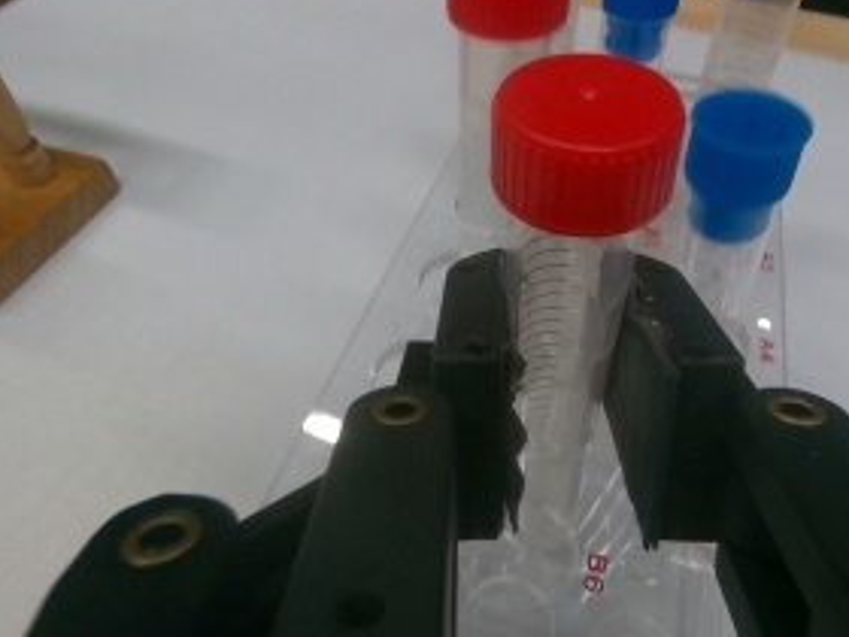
Measured side to side, is the cap seen at (589, 113) larger than 3 centimetres? (yes/no) Answer: No.
How far into the scene is the cap seen at (589, 113), counting from the camera, in cm? No need to be exact. Answer: 6
